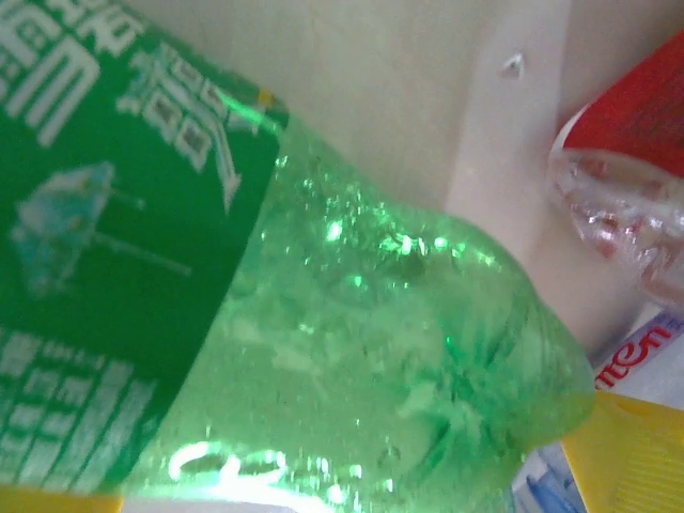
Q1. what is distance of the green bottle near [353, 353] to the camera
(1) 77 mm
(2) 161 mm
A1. (1) 77 mm

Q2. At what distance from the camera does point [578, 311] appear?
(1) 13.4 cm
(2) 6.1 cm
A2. (1) 13.4 cm

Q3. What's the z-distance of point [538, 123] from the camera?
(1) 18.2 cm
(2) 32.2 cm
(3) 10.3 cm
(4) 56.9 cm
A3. (3) 10.3 cm

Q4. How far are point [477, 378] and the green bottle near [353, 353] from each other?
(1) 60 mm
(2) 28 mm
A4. (2) 28 mm

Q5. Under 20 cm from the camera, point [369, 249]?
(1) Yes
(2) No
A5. (1) Yes

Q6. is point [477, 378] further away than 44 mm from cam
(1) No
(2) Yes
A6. (2) Yes

